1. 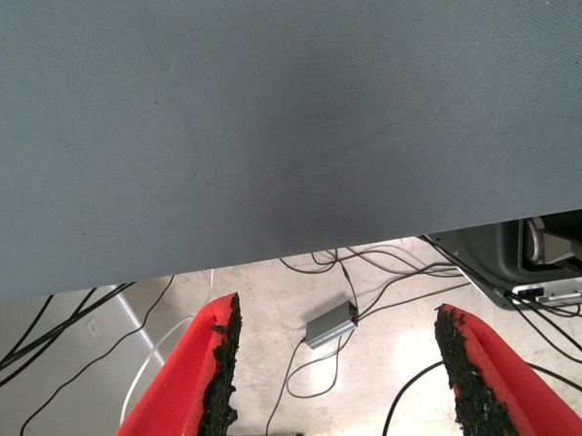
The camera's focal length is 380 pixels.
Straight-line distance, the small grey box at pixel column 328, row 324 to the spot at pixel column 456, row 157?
1372 millimeters
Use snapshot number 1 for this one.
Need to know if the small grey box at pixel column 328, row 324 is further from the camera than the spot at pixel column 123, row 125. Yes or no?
Yes
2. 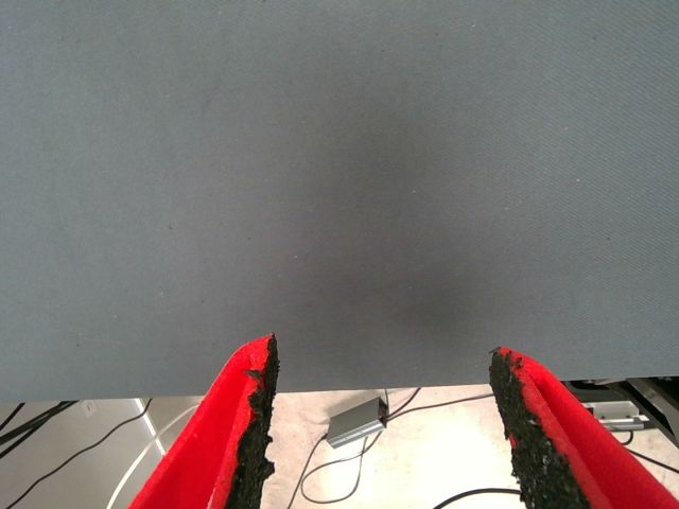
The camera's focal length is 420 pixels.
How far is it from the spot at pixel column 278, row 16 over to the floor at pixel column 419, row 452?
1703 millimeters
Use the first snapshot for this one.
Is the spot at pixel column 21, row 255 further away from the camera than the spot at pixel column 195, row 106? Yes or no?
Yes
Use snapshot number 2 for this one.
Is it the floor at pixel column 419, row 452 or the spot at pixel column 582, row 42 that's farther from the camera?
The floor at pixel column 419, row 452
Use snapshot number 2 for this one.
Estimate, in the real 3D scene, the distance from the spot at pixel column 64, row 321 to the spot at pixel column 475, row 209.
231 millimeters
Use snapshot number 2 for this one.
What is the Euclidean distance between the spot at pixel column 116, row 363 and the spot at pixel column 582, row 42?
279 millimeters
